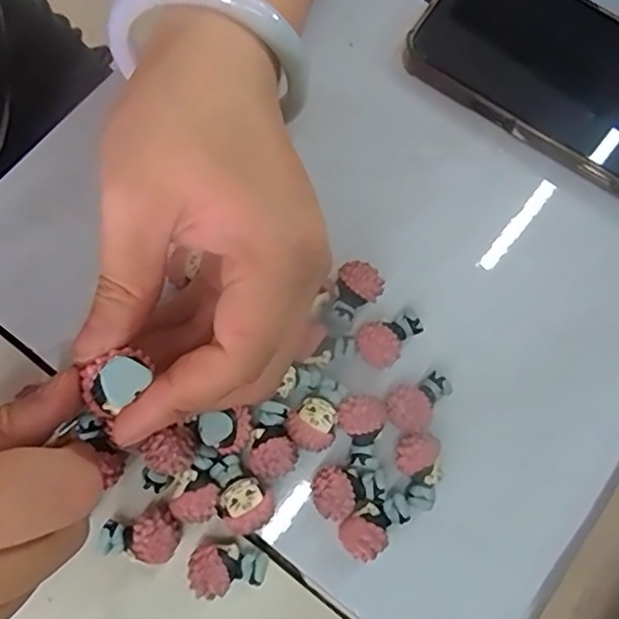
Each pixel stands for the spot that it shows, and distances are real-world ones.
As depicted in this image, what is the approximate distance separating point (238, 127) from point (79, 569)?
0.180 metres

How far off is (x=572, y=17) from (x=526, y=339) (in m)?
0.239

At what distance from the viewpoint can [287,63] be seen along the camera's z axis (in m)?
0.192

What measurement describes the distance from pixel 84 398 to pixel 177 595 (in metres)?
0.109

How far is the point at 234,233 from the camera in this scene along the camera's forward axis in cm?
15.8

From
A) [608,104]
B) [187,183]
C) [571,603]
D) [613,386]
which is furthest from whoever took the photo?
[608,104]

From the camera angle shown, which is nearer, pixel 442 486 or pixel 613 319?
pixel 442 486

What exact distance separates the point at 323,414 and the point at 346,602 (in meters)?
0.076

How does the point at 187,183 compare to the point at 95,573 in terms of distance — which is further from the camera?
the point at 95,573

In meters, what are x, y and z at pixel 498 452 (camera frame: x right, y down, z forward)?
(0.079, 0.060, 0.250)

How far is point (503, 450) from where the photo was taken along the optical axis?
0.250 meters

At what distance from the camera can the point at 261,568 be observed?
23.3 cm

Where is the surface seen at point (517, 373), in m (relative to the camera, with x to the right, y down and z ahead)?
(0.092, 0.028, 0.265)

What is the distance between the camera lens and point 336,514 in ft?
0.762

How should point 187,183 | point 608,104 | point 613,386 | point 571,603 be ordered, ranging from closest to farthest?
point 187,183, point 571,603, point 613,386, point 608,104

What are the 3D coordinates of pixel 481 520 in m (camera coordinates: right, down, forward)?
(0.070, 0.086, 0.245)

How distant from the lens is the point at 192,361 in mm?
158

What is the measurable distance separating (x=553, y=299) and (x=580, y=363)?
31 millimetres

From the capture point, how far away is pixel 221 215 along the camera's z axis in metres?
0.159

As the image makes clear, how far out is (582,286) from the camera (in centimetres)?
27.8

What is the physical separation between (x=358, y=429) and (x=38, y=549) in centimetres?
12.0

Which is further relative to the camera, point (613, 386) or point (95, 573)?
point (613, 386)

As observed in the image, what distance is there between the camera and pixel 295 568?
0.243 meters
